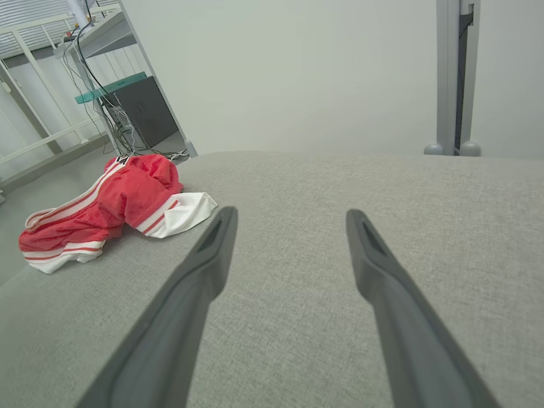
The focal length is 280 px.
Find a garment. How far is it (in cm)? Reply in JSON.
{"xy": [134, 197], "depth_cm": 31.2}
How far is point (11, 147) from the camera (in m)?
2.212
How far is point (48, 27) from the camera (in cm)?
217.2
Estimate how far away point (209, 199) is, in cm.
36.0
